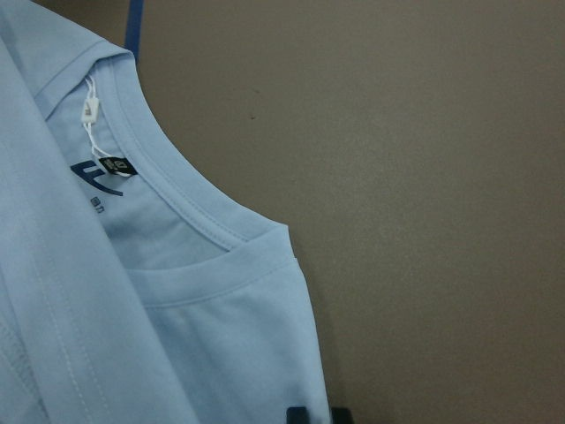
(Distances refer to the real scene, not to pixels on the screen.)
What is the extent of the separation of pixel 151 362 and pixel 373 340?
3.58 inches

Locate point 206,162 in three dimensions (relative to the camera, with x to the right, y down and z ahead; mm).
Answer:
(-42, -26, 223)

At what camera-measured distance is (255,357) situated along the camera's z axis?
0.552 feet

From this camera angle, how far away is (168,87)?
0.253 metres

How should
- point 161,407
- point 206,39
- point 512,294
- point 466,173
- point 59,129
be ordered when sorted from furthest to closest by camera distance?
1. point 206,39
2. point 59,129
3. point 466,173
4. point 512,294
5. point 161,407

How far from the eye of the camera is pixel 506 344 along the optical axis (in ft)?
0.561

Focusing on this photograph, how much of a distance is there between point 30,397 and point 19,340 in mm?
23

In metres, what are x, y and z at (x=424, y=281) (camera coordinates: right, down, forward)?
(0.064, 0.032, 0.186)

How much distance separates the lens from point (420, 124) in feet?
0.768

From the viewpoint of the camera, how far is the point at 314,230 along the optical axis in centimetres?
20.0

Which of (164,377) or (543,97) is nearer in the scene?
(164,377)

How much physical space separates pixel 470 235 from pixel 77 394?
184 millimetres

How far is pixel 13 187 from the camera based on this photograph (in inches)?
7.91

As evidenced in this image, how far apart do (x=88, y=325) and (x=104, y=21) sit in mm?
222

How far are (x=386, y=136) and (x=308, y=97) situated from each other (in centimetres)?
5.3

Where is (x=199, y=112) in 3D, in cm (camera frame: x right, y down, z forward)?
(-5.0, -5.8, 24.2)

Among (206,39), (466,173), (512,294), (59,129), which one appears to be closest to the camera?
(512,294)

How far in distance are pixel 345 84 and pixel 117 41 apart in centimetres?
15.7

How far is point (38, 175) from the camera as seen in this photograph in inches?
8.02

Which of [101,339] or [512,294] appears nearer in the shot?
[101,339]

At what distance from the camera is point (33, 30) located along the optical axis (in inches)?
11.12

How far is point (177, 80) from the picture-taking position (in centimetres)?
25.6
